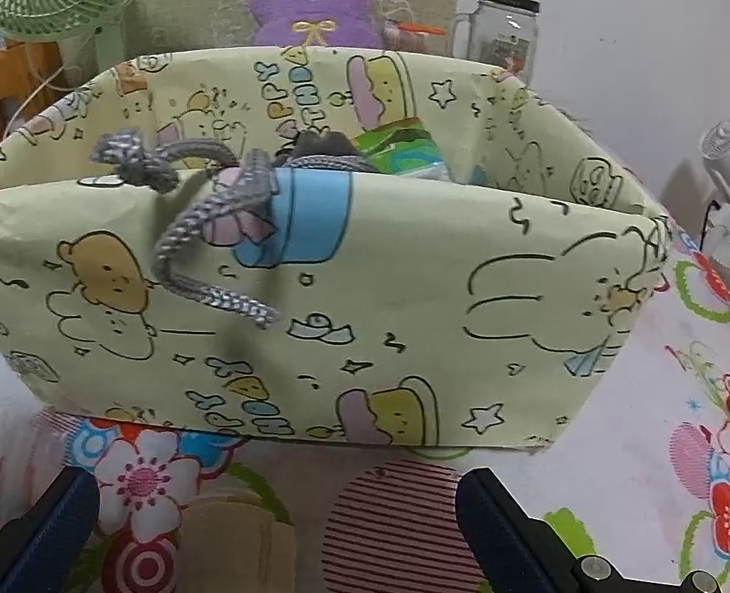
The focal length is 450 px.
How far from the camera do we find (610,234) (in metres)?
0.087

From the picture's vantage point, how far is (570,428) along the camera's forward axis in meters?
0.162

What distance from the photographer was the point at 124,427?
141 mm

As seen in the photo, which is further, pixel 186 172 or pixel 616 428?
pixel 616 428

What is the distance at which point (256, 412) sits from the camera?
0.418 ft

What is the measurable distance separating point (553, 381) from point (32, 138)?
0.187m

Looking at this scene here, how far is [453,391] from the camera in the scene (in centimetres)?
12.2

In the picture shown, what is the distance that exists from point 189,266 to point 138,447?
0.090 meters

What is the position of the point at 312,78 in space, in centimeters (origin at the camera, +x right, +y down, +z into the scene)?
(-2.1, -10.6, 19.8)

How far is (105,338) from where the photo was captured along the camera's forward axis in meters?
0.103

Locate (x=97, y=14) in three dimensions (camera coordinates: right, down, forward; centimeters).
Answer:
(-23.7, -28.7, 31.3)

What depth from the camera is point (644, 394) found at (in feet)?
0.588

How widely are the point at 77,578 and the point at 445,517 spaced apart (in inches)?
4.76

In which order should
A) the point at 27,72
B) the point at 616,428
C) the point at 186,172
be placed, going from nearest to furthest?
the point at 186,172 → the point at 616,428 → the point at 27,72

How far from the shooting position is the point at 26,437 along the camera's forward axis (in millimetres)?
129

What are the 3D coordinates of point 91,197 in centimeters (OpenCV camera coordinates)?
(-5.3, -2.1, 7.5)

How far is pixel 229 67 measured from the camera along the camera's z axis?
0.190 meters

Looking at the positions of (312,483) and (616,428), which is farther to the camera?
(616,428)

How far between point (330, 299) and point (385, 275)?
13mm

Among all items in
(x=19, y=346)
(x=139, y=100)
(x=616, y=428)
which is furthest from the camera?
(x=139, y=100)

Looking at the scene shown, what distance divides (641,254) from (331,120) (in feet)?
0.535

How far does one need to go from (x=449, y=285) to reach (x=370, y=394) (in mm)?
43

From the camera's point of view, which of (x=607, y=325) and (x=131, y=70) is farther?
(x=131, y=70)
